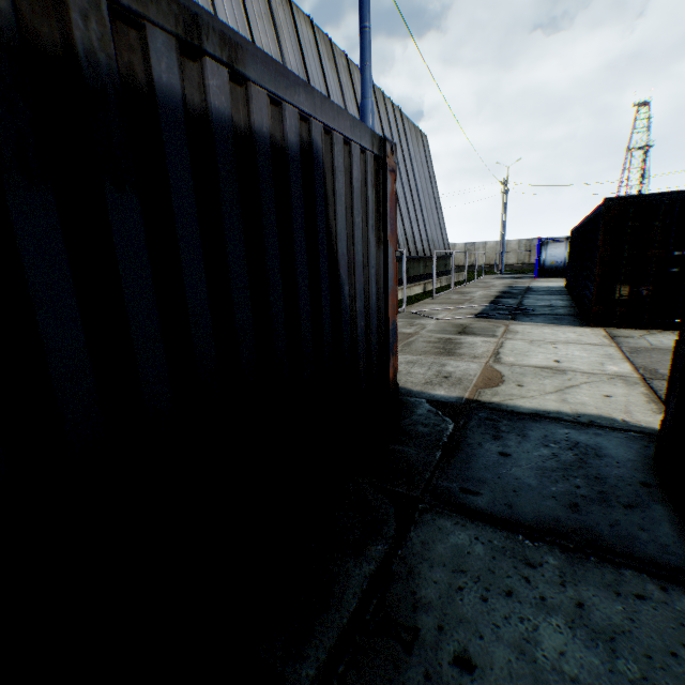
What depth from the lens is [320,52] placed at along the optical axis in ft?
45.6

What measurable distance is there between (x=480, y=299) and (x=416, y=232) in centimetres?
827

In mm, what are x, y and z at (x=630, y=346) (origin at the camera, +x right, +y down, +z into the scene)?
(5622, 73, 6676)

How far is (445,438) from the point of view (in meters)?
3.58

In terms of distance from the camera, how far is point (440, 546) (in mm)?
2240

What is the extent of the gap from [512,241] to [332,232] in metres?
44.4

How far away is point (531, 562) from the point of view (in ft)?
6.87

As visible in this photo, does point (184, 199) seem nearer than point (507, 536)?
Yes

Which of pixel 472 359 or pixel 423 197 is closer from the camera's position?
pixel 472 359

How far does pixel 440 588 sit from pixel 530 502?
1095 millimetres

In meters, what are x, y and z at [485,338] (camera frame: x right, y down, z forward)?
(3.26, -0.09, 7.82)

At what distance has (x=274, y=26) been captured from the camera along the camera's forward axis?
37.8ft

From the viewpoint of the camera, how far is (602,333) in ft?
25.7

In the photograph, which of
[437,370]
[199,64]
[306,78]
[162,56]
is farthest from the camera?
[306,78]

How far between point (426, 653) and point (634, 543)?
159cm

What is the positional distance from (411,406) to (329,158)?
9.88 ft

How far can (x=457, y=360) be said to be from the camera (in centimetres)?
629

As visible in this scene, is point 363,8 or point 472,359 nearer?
point 472,359

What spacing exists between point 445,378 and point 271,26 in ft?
43.7

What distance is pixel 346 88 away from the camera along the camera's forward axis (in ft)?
51.8

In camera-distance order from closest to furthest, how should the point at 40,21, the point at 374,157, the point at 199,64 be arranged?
the point at 40,21
the point at 199,64
the point at 374,157

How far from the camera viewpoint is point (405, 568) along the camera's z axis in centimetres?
209

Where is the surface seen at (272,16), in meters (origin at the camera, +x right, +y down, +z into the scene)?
(-2.35, -10.93, 11.48)
